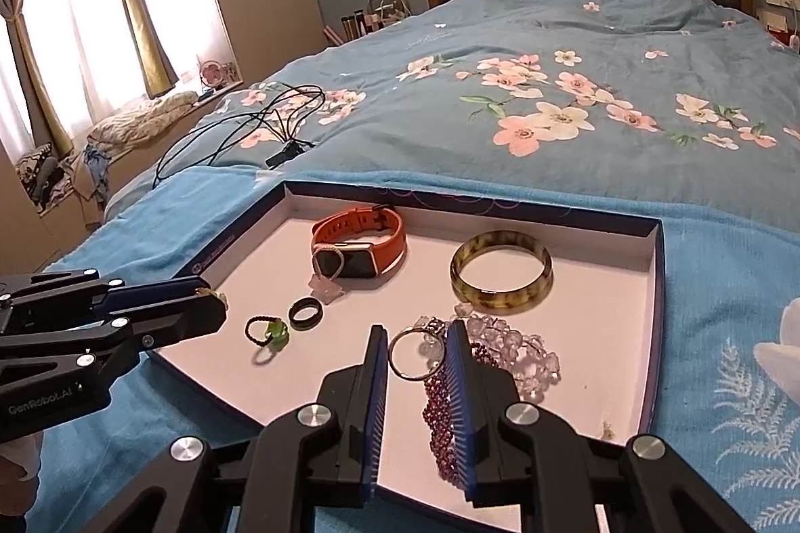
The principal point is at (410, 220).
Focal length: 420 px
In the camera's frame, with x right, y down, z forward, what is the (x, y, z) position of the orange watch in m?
(-0.049, 0.014, 0.265)

